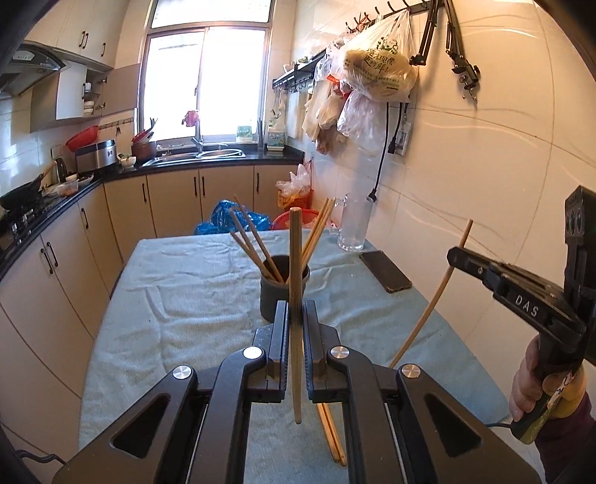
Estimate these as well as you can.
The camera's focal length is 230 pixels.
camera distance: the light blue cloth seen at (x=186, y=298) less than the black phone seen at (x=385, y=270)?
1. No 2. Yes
2
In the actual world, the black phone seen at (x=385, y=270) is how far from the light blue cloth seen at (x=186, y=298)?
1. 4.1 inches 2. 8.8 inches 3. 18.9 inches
3
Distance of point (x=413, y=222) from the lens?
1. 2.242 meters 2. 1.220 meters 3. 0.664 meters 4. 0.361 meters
3
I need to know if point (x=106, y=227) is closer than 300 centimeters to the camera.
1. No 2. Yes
2
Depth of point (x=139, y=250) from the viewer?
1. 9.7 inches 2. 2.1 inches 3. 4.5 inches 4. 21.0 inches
4
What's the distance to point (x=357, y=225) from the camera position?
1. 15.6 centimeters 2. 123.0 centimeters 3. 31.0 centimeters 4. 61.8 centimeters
4
